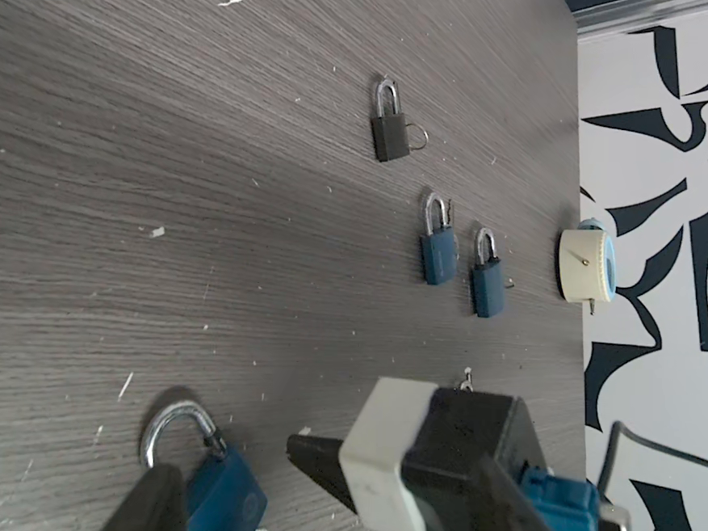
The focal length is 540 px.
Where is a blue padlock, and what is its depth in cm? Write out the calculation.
Pixel: (441, 259)
Opposite edges: (433, 192), (442, 283)
Span in the image = sqrt((442 - 433)^2 + (283 - 192)^2) = 91 px
Real span ≈ 6.8 cm
Depth = focal length * real span / span in the image = 540 * 6.8 / 91 = 40.4 cm
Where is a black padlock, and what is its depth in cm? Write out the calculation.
Pixel: (387, 124)
Opposite edges: (381, 79), (394, 158)
Span in the image = sqrt((394 - 381)^2 + (158 - 79)^2) = 80 px
Real span ≈ 5.2 cm
Depth = focal length * real span / span in the image = 540 * 5.2 / 80 = 35.1 cm
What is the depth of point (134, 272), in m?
0.22
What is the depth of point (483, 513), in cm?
8.4
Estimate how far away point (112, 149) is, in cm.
21.6
